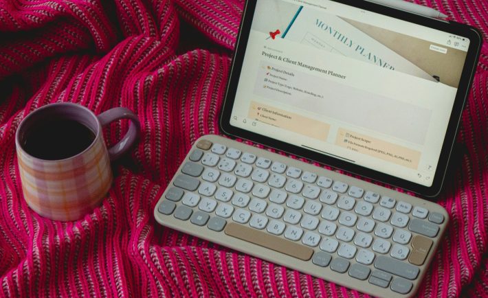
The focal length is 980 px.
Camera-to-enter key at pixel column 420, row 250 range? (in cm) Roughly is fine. Approximately 100 cm.
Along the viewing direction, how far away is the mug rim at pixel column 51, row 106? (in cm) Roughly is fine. Approximately 101 cm.
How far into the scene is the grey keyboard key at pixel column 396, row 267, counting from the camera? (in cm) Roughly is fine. Approximately 99 cm.
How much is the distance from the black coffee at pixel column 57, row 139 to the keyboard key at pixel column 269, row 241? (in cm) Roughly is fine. Approximately 24 cm.
